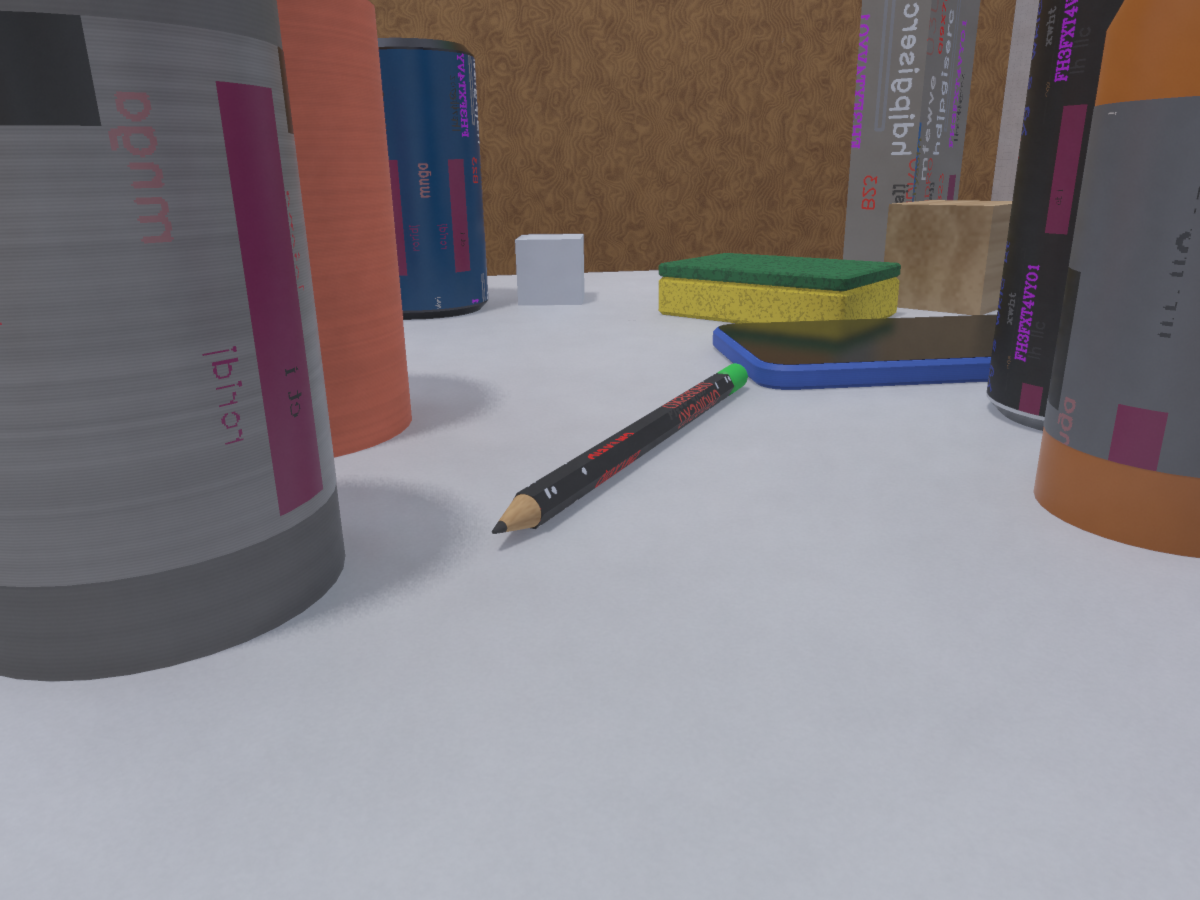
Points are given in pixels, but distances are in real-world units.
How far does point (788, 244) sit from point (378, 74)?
70.7 cm

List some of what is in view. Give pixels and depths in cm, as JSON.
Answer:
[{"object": "can", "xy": [435, 175], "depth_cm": 38.2}, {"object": "pencil", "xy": [615, 453], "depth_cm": 19.1}]

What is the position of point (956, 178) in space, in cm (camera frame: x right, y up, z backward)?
(22.8, 17.4, -53.8)

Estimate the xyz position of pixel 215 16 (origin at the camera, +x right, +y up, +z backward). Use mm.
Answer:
(-50, 56, -109)

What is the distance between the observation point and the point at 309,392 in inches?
5.32

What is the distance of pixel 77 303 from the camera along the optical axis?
0.105 metres

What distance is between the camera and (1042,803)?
94mm

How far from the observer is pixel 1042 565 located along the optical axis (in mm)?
149

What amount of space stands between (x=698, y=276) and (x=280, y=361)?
0.281m

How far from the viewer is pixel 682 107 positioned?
0.805m

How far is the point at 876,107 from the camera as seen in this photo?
476mm

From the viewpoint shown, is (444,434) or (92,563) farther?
(444,434)

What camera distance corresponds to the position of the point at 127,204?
0.344 feet

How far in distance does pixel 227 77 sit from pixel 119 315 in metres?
0.035

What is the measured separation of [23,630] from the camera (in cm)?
11.7

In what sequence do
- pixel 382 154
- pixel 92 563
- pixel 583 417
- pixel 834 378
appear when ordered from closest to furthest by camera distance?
pixel 92 563 → pixel 382 154 → pixel 583 417 → pixel 834 378

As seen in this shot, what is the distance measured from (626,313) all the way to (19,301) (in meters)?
0.322
